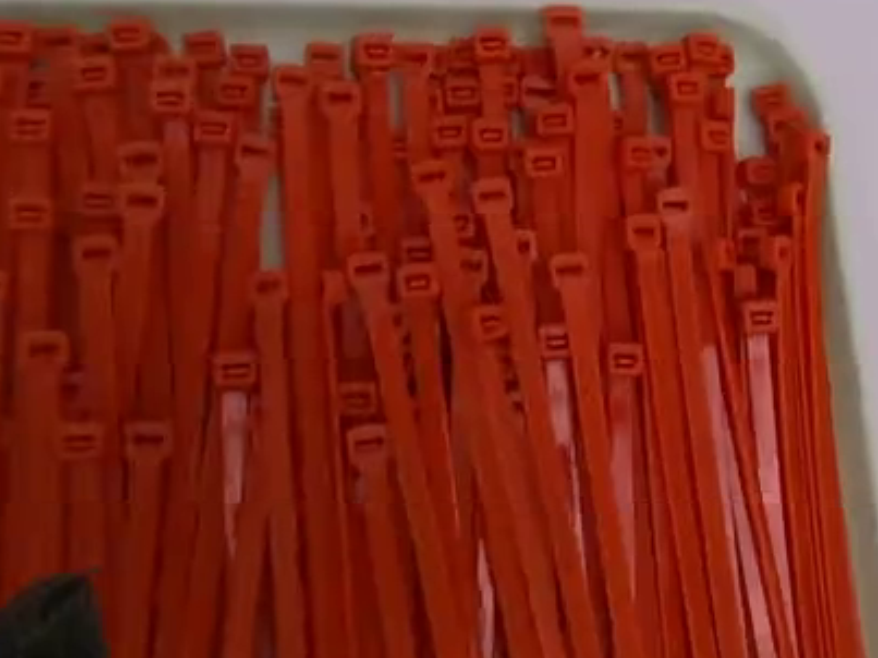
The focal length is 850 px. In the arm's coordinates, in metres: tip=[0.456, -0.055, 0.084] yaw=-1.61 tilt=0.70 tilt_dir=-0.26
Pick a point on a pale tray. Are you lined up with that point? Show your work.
Pale tray: pixel (844, 423)
Going straight down, the gripper lands at: (436, 556)
Gap right in the picture ≈ 0.105 m
Gap up in the picture ≈ 0.031 m
Picture right, in the arm's axes = (cos(yaw), sin(yaw)) = (cos(-1.61), sin(-1.61)) = (-0.039, -0.999)
Picture up, in the arm's axes = (-sin(yaw), cos(yaw)) = (0.999, -0.039)
Move = gap right × picture right + gap up × picture up = 0.105 × (-0.039, -0.999) + 0.031 × (0.999, -0.039) = (0.027, -0.106) m
Target = tip + move = (0.456, -0.055) + (0.027, -0.106) = (0.483, -0.161) m
Length of the move = √(0.027² + (-0.106)²) = 0.109 m
Lined up (within 0.02 m)? 0.109 ≥ 0.02, so no
